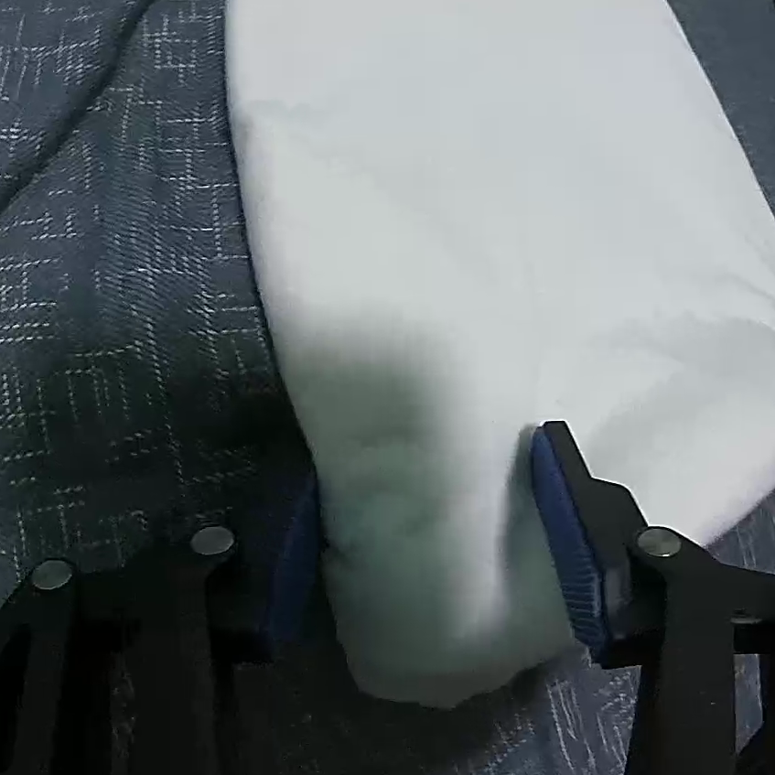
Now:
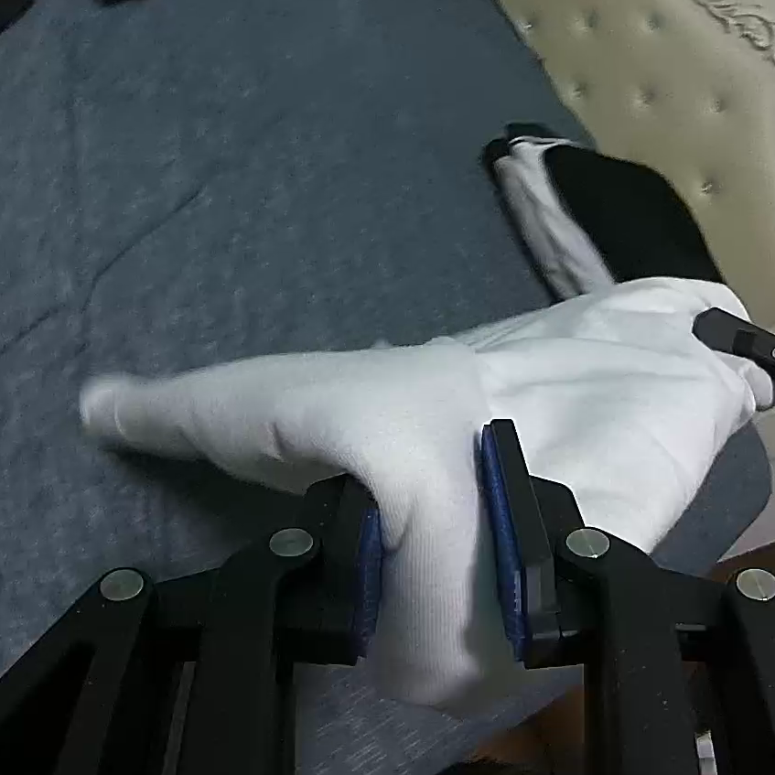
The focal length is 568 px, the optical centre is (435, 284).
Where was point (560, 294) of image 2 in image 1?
out of view
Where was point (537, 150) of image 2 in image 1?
out of view
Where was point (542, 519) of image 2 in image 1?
on the gripper
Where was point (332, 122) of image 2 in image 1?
out of view
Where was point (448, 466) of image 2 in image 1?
moved
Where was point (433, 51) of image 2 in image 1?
out of view
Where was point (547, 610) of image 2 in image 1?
on the gripper
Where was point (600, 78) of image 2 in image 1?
out of view
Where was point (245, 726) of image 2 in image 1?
on the gripper
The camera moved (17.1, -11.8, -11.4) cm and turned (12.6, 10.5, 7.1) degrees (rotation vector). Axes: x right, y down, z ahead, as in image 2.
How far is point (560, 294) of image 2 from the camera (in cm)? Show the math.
In image 1: out of view, so can't triangulate
Depth ≈ 67.4 cm
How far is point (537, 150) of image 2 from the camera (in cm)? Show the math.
In image 1: out of view, so can't triangulate
Depth ≈ 71.6 cm
